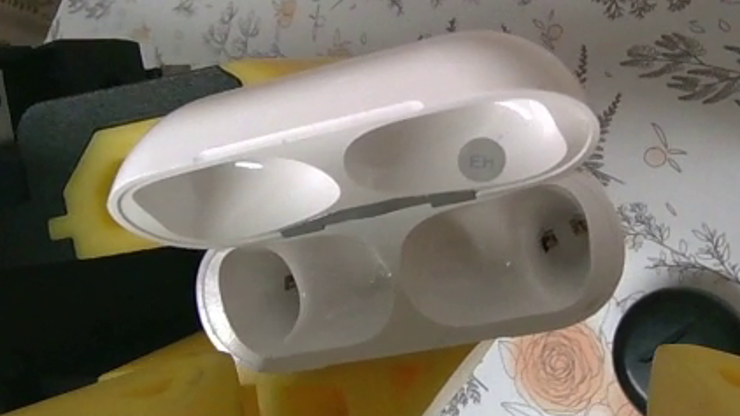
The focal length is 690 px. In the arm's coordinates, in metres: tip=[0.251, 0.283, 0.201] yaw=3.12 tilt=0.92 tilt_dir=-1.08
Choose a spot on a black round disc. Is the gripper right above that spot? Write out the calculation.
Black round disc: at (670, 316)
Going straight down, the gripper lands at: (454, 379)
Gap right in the image: about -0.013 m, ignoring height (the point only appears right of the landing spot because of the viewpoint)
Gap up in the image: about 0.014 m
Image right, in the arm's axes = (cos(yaw), sin(yaw)) = (cos(3.12), sin(3.12)) = (-1.000, 0.022)
Image up, in the arm's axes = (-sin(yaw), cos(yaw)) = (-0.022, -1.000)
Move = gap right * image right + gap up * image up = -0.013 * (-1.000, 0.022) + 0.014 * (-0.022, -1.000) = (0.013, -0.014) m
New position = tip + move = (0.251, 0.283) + (0.013, -0.014) = (0.264, 0.269) m
Length of the move = sqrt(0.013^2 + (-0.014)^2) = 0.019 m
Lined up (within 0.02 m)? 0.019 < 0.02, so yes
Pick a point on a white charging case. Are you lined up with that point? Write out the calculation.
White charging case: at (386, 202)
Going straight down, the gripper lands at: (454, 379)
Gap right in the image: about 0.003 m
Gap up in the image: about 0.021 m
Image right, in the arm's axes = (cos(yaw), sin(yaw)) = (cos(3.12), sin(3.12)) = (-1.000, 0.022)
Image up, in the arm's axes = (-sin(yaw), cos(yaw)) = (-0.022, -1.000)
Move = gap right * image right + gap up * image up = 0.003 * (-1.000, 0.022) + 0.021 * (-0.022, -1.000) = (-0.003, -0.021) m
New position = tip + move = (0.251, 0.283) + (-0.003, -0.021) = (0.248, 0.262) m
Length of the move = sqrt((-0.003)^2 + (-0.021)^2) = 0.021 m
Lined up (within 0.02 m)? 0.021 >= 0.02, so no
